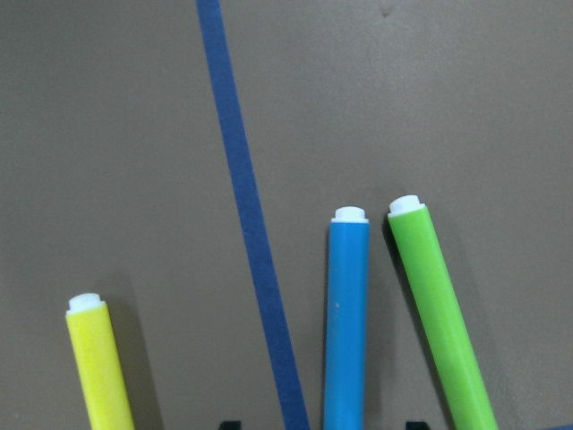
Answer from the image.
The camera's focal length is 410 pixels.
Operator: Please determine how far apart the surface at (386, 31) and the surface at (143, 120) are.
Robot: 11.2 centimeters
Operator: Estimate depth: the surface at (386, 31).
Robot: 17.7 centimeters
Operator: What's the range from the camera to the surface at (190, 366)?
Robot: 17.6 centimeters
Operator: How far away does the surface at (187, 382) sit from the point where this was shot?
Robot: 17.5 centimeters
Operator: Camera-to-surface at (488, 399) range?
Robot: 15.9 centimeters
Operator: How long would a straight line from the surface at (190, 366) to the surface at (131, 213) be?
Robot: 7.1 centimeters
